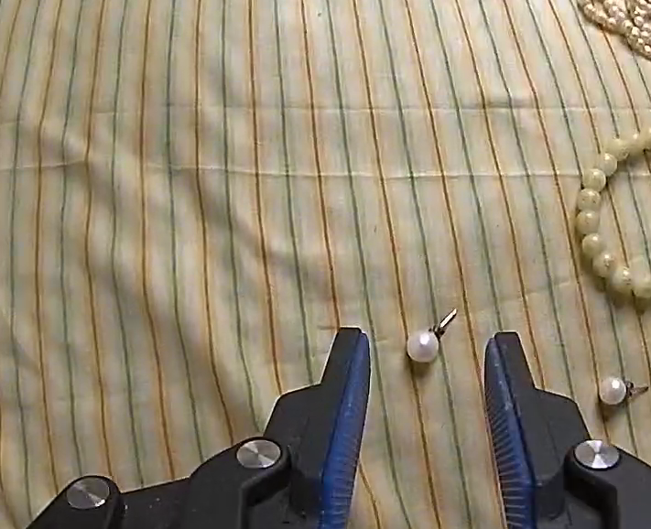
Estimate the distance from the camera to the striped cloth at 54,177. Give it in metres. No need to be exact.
Approx. 0.16 meters.

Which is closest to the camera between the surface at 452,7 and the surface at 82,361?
The surface at 82,361.

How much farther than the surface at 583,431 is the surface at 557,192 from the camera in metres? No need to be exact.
Approx. 0.08 meters.

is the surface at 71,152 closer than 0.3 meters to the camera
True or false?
True.

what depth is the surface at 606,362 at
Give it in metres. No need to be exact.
Approx. 0.15 meters.

